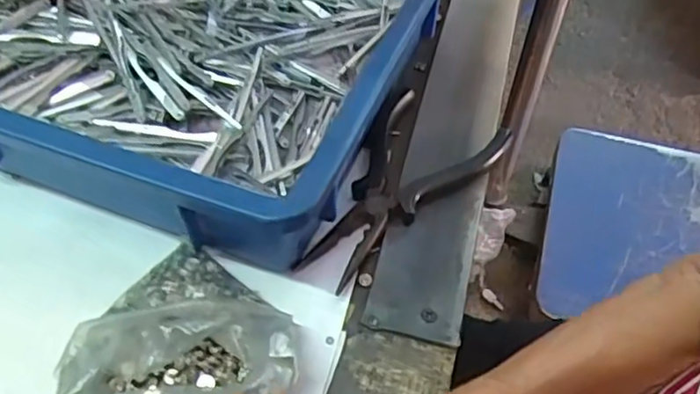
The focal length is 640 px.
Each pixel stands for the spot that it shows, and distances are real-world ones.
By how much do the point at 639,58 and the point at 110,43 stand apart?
139.0cm

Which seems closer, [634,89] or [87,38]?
[87,38]

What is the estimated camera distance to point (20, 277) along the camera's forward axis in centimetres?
35.8

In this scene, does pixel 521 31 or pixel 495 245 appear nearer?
pixel 495 245

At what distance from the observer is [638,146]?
1.168 meters

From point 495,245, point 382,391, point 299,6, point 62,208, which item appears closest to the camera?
point 382,391

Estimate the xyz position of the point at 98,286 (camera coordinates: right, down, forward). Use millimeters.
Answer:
(-138, 49, 352)

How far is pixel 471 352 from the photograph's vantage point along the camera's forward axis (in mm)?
427

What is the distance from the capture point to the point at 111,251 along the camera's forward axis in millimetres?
368

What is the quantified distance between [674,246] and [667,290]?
800 millimetres

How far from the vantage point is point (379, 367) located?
0.323m

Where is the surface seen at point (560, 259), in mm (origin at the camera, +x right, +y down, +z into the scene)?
(332, 98, 1009)

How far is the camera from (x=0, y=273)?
360mm

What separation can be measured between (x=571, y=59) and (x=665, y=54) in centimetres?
21.9

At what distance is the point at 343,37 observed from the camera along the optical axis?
18.30 inches

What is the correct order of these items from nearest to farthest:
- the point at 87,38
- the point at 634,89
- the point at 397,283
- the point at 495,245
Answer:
the point at 397,283
the point at 87,38
the point at 495,245
the point at 634,89

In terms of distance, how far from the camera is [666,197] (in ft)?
3.581

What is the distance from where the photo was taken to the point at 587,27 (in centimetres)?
159.1

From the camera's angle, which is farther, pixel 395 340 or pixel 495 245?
pixel 495 245

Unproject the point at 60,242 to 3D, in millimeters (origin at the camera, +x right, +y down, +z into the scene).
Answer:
(-169, 26, 374)

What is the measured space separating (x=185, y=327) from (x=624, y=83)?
1408 millimetres

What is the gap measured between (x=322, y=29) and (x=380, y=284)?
215 millimetres

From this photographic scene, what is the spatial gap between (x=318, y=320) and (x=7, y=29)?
0.983ft
